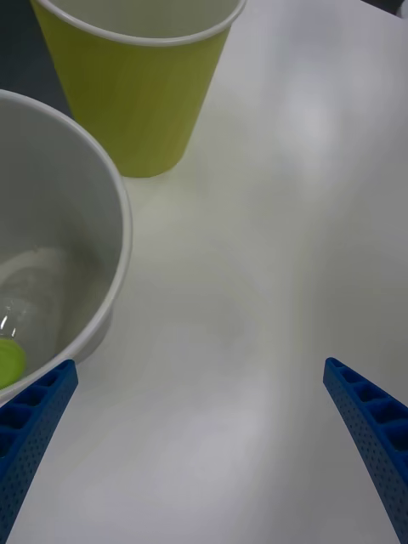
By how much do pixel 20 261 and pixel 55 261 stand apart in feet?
0.135

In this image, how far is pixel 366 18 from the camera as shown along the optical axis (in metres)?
0.706

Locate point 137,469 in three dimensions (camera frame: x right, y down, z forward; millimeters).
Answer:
(-73, 218, 370)

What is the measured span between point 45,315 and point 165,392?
6.77 inches

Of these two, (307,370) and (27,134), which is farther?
(307,370)

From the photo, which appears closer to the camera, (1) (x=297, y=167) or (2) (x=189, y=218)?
(2) (x=189, y=218)

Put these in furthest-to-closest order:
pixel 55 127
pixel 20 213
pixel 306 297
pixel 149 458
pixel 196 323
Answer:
pixel 306 297 > pixel 196 323 > pixel 149 458 > pixel 20 213 > pixel 55 127

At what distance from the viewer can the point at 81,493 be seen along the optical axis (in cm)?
35.3

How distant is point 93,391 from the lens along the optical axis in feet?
1.265

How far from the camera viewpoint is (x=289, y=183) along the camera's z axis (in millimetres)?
535

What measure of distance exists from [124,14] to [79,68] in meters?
0.174

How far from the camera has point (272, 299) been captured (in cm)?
46.6

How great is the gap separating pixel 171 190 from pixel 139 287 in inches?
6.04

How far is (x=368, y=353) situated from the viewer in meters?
0.471

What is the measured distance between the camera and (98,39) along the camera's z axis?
260 mm

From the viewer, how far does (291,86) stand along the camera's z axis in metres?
0.603

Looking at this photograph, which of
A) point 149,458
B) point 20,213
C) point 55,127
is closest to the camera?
point 55,127

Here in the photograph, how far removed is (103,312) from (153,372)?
0.235 m

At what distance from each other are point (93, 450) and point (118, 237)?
267 mm

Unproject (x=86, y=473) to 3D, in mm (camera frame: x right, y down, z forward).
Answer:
(-126, 217, 359)

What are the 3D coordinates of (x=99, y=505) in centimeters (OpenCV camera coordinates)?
(-10.9, 24.7, 35.3)

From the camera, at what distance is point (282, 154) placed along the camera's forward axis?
0.550m

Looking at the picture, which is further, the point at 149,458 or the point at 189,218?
the point at 189,218
